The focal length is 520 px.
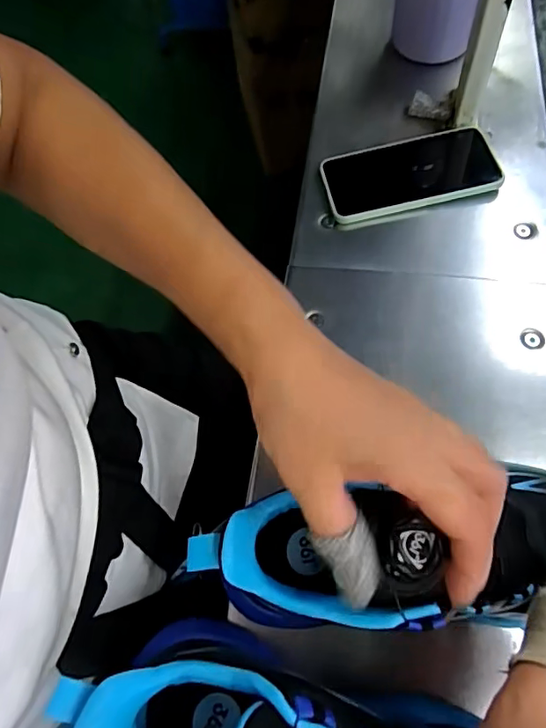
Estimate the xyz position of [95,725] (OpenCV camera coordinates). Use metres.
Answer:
(-0.075, 0.152, 0.243)

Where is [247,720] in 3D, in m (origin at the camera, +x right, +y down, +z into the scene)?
(-0.010, 0.149, 0.238)

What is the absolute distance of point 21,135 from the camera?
25.3cm

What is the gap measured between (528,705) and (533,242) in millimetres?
361

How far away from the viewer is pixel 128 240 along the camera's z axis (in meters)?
0.253

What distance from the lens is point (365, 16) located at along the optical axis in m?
0.630

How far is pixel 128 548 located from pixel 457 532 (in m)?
0.216

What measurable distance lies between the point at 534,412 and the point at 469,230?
171mm

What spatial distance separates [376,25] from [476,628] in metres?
0.683

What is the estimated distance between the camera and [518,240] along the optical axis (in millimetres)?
441

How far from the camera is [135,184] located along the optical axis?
0.249 meters

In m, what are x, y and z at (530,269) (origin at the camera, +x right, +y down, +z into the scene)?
(0.224, -0.084, 0.428)

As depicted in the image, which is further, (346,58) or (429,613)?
(346,58)

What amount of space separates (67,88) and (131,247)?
0.085m

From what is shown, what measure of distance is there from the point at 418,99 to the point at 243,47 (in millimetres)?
796

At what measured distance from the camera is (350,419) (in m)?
0.217

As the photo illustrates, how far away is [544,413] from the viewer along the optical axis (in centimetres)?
37.9

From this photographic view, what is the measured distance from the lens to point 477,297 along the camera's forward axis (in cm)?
42.4

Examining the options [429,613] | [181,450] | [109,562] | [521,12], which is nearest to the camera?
[429,613]

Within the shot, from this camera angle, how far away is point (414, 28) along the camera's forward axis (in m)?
0.511

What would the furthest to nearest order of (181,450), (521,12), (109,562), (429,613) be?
(521,12) → (181,450) → (109,562) → (429,613)

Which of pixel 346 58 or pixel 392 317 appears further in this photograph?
pixel 346 58

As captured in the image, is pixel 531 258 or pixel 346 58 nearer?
pixel 531 258
